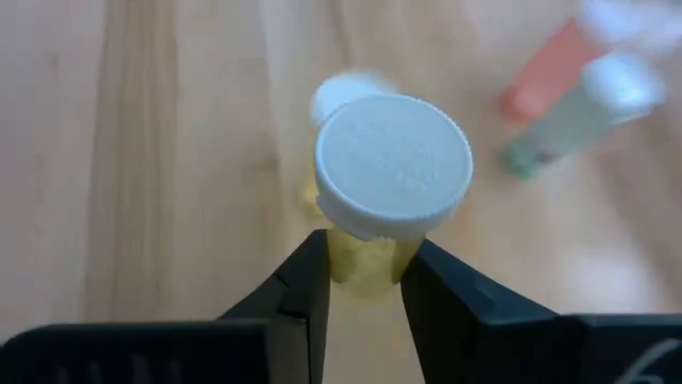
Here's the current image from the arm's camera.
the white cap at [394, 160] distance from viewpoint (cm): 6.0
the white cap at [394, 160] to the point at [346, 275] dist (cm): 4.4
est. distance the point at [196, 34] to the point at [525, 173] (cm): 18.1
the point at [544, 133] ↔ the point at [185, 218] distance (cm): 15.6
